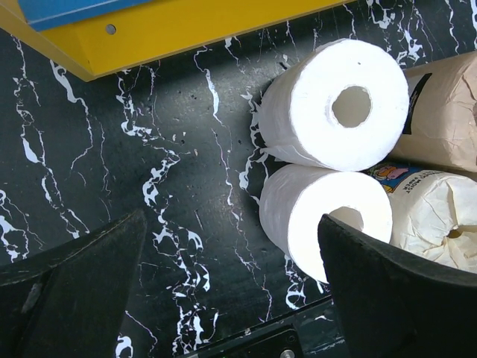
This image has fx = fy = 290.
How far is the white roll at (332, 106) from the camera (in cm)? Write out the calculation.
Real size ≈ 10.5 cm
Opposite edges: (324, 167), (343, 39)
Size in the image = sqrt((343 - 324)^2 + (167 - 39)^2) = 129 px
Distance from the camera = focal length * real size / size in the image = 290 * 10.5 / 129 = 23.6 cm
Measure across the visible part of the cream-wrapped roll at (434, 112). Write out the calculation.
Real size ≈ 10.0 cm
Opposite edges: (434, 62), (434, 164)
Size in the image = 164 - 62 = 102 px
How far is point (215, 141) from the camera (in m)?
0.327
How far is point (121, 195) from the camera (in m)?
0.316
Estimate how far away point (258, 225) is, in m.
0.351
